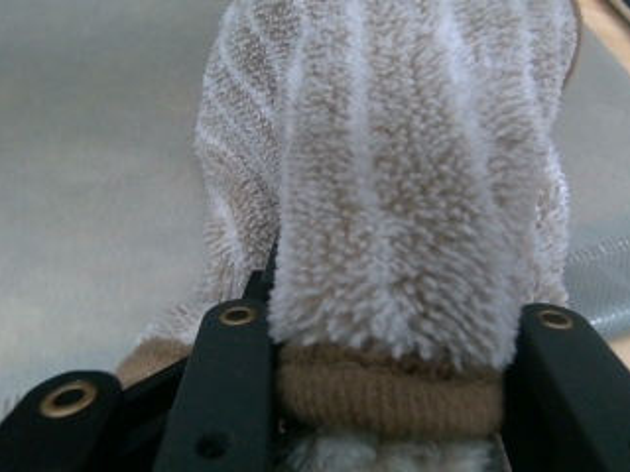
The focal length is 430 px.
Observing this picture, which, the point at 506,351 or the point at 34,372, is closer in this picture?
the point at 506,351

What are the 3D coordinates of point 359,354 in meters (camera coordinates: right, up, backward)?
(0.007, -0.019, -0.066)

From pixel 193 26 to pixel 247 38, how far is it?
0.084 meters

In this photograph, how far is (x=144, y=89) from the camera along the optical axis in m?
0.155

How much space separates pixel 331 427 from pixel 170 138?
0.112 meters

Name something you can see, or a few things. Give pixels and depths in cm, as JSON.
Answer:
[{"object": "beige striped cloth", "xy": [392, 197], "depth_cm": 7.3}]

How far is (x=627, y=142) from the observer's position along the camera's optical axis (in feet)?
0.470

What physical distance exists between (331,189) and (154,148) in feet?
0.288

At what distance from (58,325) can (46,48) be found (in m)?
0.113

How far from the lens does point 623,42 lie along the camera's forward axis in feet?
0.558

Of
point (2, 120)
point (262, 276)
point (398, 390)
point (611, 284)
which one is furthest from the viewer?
point (2, 120)

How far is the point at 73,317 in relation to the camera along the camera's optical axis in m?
0.114

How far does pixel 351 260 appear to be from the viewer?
71 millimetres

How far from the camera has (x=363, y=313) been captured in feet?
0.221

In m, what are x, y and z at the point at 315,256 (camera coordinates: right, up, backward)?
(0.000, -0.004, -0.073)

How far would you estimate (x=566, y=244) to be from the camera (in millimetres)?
110

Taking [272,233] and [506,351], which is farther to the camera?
[272,233]

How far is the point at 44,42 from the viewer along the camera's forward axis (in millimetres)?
167
